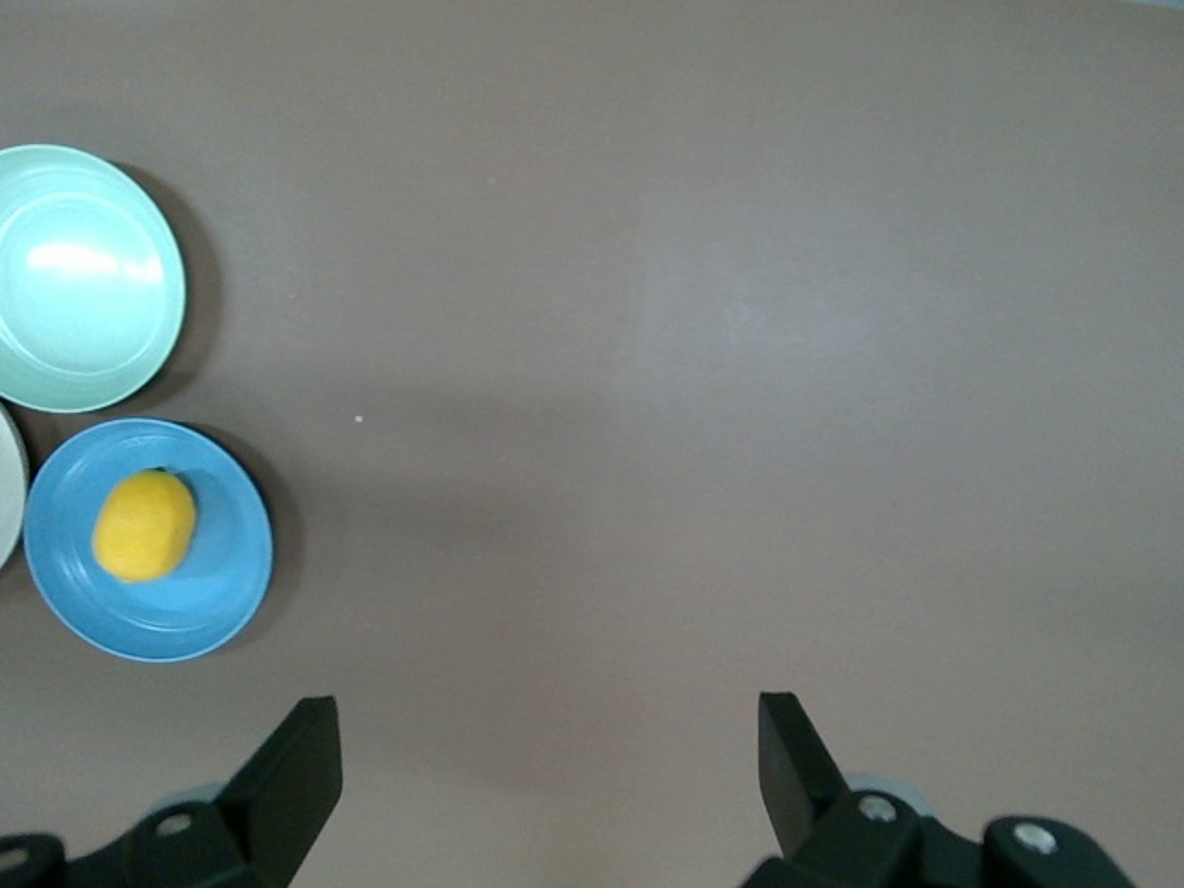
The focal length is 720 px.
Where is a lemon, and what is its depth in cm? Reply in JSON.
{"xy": [145, 522], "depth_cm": 52.0}
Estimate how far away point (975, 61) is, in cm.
51.8
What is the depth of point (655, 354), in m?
0.554
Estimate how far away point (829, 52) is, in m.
0.520
